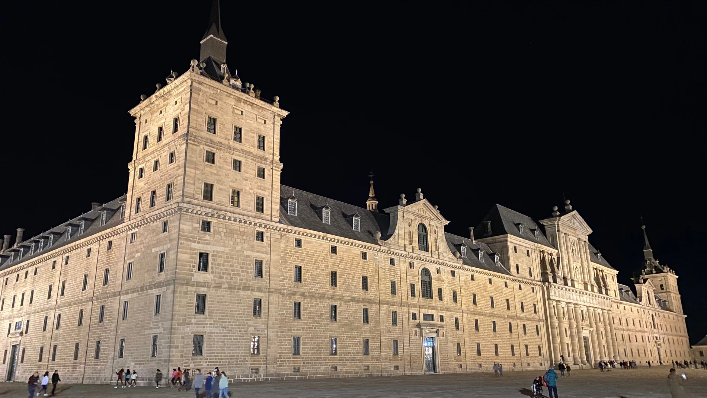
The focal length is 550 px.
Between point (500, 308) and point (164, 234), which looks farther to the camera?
point (500, 308)

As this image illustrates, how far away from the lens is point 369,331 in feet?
169

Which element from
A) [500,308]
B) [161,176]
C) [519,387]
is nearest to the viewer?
[519,387]

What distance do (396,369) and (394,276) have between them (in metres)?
9.06

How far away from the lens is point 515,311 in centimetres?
7325

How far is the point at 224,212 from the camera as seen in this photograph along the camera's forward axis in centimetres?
4206

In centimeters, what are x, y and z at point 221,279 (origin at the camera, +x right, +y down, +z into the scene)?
(-983, 600, 4088)

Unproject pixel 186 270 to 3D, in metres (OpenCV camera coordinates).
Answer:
(-11.84, 5.03, 38.94)

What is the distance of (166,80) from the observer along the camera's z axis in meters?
45.6

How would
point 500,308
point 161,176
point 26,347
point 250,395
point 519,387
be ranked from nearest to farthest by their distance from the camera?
point 250,395 < point 519,387 < point 161,176 < point 26,347 < point 500,308

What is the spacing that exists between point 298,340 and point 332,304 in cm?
509

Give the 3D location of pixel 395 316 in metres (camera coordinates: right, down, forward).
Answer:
(4.23, 11.76, 55.03)

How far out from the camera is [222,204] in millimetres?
42656

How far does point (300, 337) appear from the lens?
4525 centimetres

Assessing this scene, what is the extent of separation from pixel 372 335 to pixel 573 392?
23.5 metres

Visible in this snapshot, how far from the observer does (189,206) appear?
1572 inches

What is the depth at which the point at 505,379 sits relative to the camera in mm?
47094

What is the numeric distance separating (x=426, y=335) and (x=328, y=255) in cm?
1559

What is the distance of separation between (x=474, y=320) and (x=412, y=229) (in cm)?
1450

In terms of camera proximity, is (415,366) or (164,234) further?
(415,366)

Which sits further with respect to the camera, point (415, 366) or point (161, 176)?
point (415, 366)

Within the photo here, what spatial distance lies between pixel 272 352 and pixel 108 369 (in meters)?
12.3

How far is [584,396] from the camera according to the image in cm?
2816
